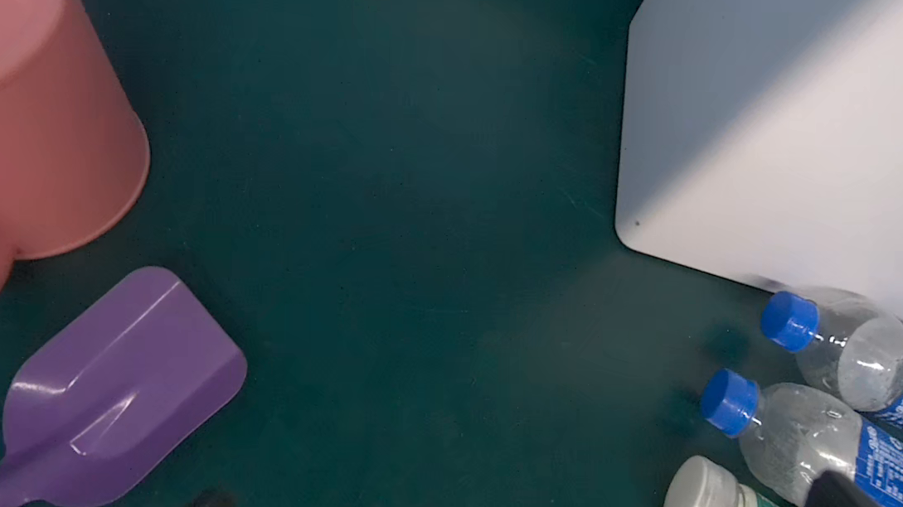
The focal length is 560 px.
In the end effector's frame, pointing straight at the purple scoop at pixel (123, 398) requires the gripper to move down.
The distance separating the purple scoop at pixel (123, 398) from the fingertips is 0.219 meters.
